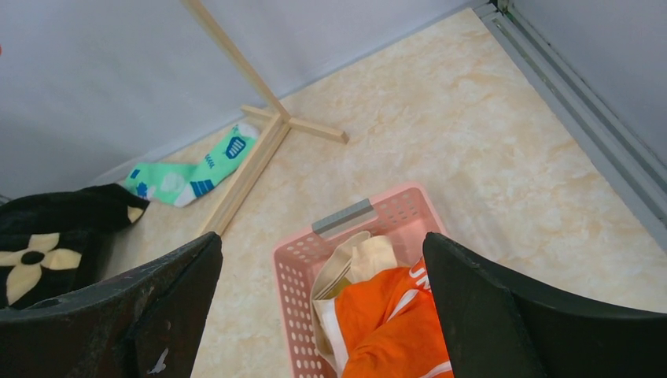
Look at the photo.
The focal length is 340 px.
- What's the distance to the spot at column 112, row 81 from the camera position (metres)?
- 0.647 metres.
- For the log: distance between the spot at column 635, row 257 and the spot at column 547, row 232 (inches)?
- 3.2 inches.
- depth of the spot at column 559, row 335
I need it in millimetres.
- 64 millimetres.
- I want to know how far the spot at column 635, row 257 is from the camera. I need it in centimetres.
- 35.1 centimetres.
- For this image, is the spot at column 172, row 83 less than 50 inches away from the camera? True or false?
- True.
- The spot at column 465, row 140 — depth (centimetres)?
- 49.3 centimetres.
